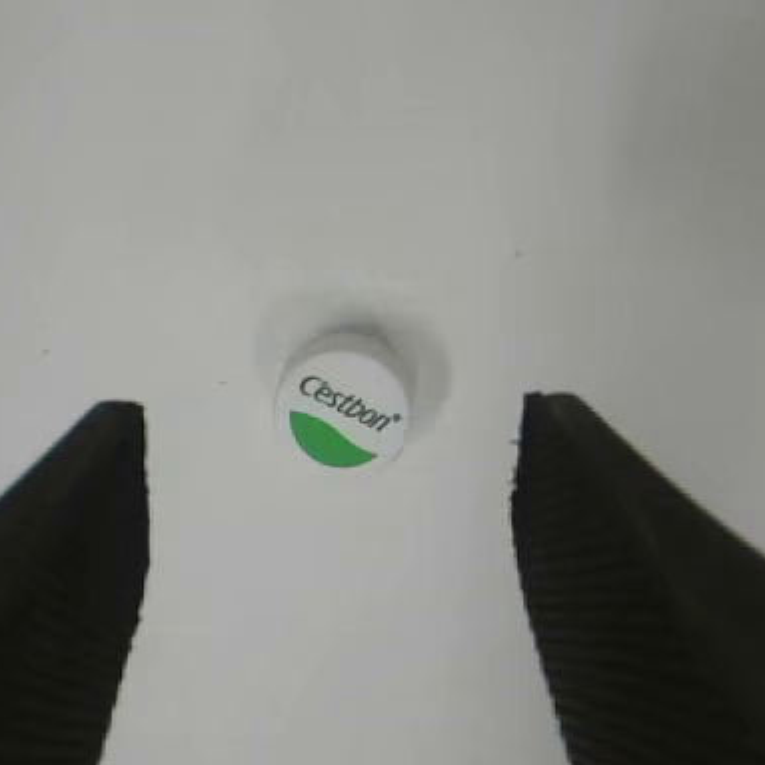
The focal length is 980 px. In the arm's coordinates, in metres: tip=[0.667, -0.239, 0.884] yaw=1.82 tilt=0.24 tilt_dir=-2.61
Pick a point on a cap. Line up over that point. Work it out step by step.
Cap: pixel (344, 406)
Going straight down, the gripper lands at: (350, 350)
Gap right in the image ~ -0.001 m
Gap up in the image ~ -0.010 m
Image right, in the arm's axes = (cos(yaw), sin(yaw)) = (cos(1.82), sin(1.82)) = (-0.247, 0.969)
Image up, in the arm's axes = (-sin(yaw), cos(yaw)) = (-0.969, -0.247)
Move = gap right * image right + gap up * image up = -0.001 * (-0.247, 0.969) + (-0.010) * (-0.969, -0.247) = (0.010, 0.002) m
New position = tip + move = (0.667, -0.239) + (0.010, 0.002) = (0.677, -0.237) m
Length of the move = sqrt(0.010**2 + 0.002**2) = 0.010 m
Lined up before moving (within 0.02 m)? 0.010 < 0.02, so yes
